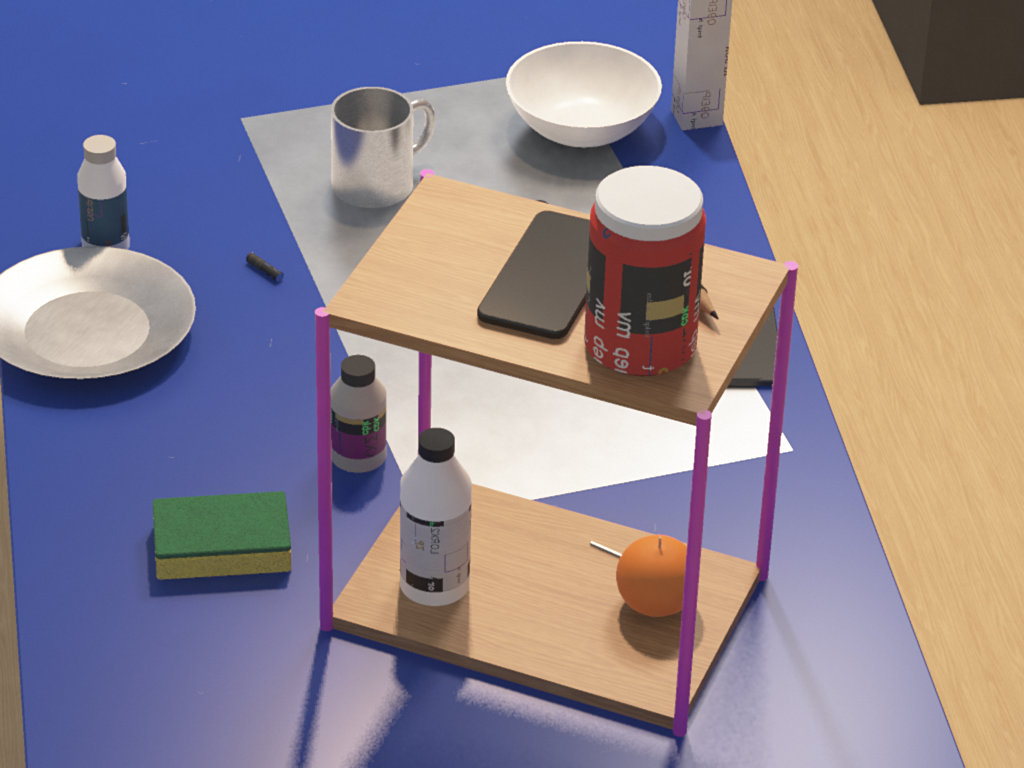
[request] whats closer to the camera the bowl at [583, 92] or the phone at [542, 278]
[reply] phone
[request] If you stretched a string from the bottle at [358, 416] straight to the phone at [542, 278], how long would it be? Measure in meters. Number only.
[reply] 0.35
[request] depth of the bottle at [358, 416]
Measure in meters. Number only.
[reply] 2.91
